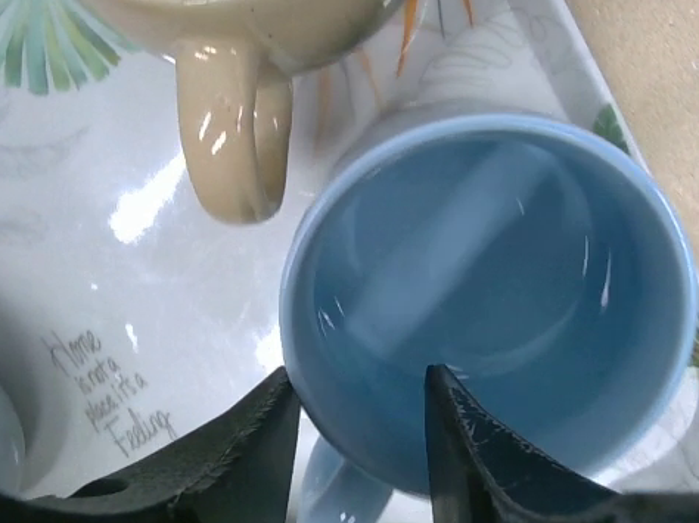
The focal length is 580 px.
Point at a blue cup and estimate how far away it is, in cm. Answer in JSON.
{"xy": [503, 262], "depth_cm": 18.4}
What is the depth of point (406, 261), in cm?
18.8
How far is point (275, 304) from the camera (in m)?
0.21
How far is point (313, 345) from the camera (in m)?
0.15
